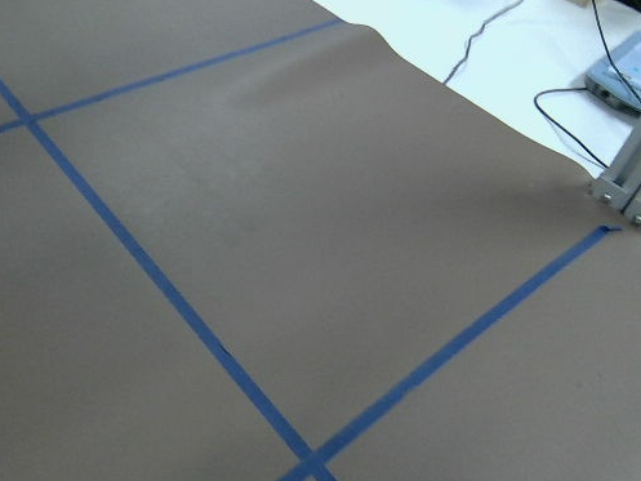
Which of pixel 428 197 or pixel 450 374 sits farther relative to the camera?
pixel 428 197

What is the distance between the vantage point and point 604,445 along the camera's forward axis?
392 millimetres

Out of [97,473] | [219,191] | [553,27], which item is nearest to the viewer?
[97,473]

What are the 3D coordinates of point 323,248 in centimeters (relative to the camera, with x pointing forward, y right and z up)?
(47.7, 0.2, -0.6)

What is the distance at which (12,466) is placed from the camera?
0.324 metres

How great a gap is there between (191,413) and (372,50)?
49.2 cm

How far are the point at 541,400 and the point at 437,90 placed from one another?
0.374 m

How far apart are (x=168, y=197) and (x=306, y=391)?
20.7 centimetres

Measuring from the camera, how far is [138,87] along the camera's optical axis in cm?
59.3

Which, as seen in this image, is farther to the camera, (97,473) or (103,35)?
(103,35)

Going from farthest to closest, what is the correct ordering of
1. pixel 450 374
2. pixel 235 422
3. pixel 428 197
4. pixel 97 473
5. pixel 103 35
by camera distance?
pixel 103 35 > pixel 428 197 > pixel 450 374 > pixel 235 422 > pixel 97 473

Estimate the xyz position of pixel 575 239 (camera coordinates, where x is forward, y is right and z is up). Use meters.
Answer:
(0.528, 0.219, 0.001)

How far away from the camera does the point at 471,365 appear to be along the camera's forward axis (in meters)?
0.420

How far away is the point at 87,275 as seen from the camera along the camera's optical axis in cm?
42.4

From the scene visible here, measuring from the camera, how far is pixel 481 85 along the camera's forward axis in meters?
0.896

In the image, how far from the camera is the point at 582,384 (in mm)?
423

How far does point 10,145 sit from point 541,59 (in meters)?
0.802

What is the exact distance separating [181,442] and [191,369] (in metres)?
0.051

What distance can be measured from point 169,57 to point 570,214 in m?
0.432

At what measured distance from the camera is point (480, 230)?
51.9 cm

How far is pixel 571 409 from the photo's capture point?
408mm

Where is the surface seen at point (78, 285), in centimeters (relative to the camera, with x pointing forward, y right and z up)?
(41.6, -17.3, -3.2)
